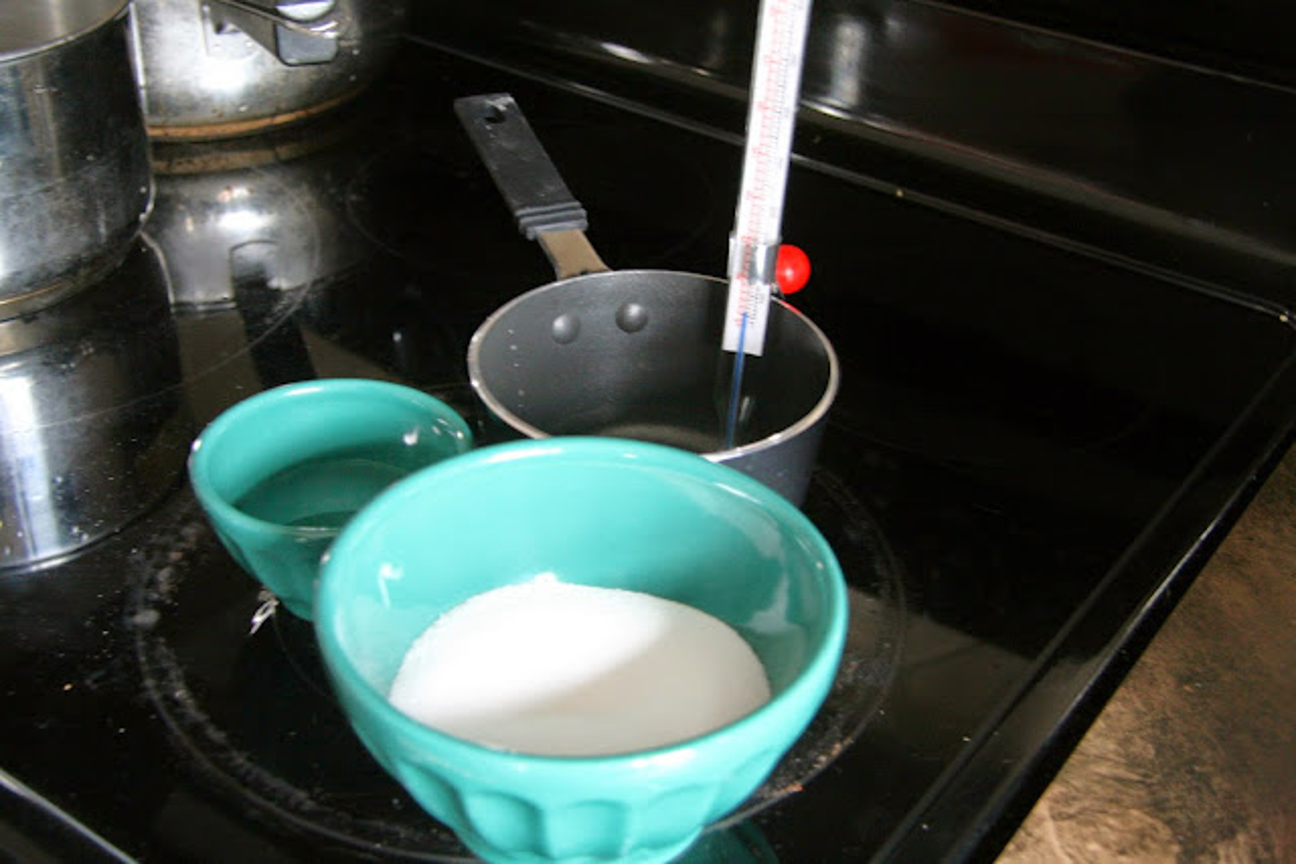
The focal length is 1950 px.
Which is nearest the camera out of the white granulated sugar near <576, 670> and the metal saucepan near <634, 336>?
The closer one is the white granulated sugar.
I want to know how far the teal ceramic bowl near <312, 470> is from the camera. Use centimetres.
Maybe 76.0 cm.
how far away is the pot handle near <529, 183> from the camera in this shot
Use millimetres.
Approximately 846 mm.
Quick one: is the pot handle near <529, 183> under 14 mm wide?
No.
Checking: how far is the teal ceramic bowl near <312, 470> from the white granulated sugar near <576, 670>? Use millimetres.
Somewhere around 175 mm.
